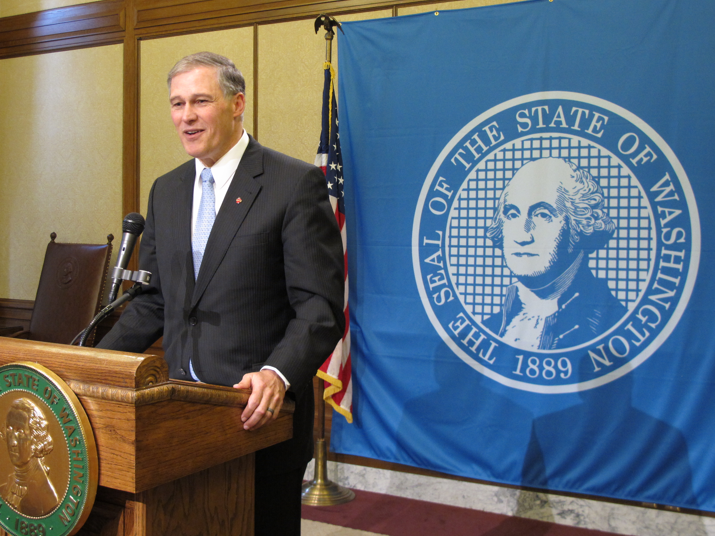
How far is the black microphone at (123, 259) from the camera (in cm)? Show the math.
Edges: (126, 214), (116, 298)
True size across the view: about 18.8 cm
Size in the image = sqrt((126 - 116)^2 + (298 - 214)^2) = 85 px
Focal length: about 660 px
Distance = focal length * true size / size in the image = 660 * 18.8 / 85 = 146.0 cm
